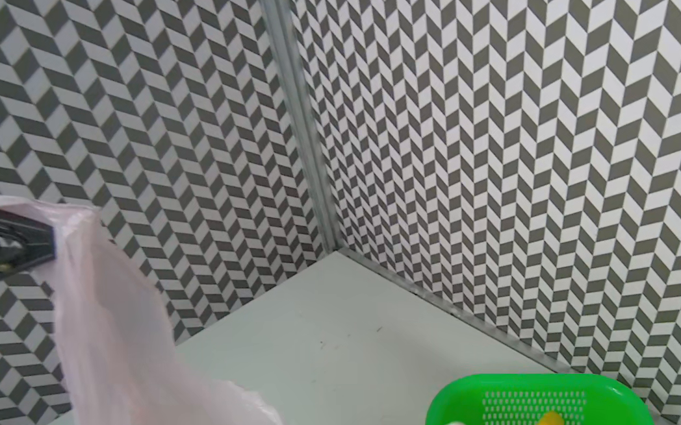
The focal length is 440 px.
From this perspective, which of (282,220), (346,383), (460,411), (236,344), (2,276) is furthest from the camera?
(282,220)

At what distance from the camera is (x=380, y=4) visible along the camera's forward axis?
24.96 inches

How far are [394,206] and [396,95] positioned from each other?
0.184 meters

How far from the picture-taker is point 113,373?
0.260 meters

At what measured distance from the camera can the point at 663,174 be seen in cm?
38.7

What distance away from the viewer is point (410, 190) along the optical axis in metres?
0.732

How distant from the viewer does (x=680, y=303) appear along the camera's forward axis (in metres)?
0.411

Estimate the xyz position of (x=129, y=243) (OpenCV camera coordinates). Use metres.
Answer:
(-0.303, 0.056, 0.795)

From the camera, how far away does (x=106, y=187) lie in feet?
2.495

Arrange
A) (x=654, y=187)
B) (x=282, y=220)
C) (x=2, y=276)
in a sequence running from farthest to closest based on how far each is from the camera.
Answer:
(x=282, y=220) → (x=654, y=187) → (x=2, y=276)

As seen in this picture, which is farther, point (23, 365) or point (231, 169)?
point (231, 169)

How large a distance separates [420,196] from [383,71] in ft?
0.592

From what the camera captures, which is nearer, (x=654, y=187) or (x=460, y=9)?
(x=654, y=187)

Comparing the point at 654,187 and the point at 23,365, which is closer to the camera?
the point at 654,187

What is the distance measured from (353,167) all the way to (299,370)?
0.347 metres

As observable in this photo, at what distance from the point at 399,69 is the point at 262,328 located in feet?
1.561

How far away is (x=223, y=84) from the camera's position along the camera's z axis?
2.697 ft

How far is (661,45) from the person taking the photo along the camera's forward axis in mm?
359

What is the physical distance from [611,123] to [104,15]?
0.645m

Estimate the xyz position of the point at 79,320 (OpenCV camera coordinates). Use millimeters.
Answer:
(-118, 52, 250)

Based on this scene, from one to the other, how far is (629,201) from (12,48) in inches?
28.65

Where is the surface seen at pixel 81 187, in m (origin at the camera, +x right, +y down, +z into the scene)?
(-0.332, -0.020, 0.744)

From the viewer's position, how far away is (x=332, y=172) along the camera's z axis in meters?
0.897
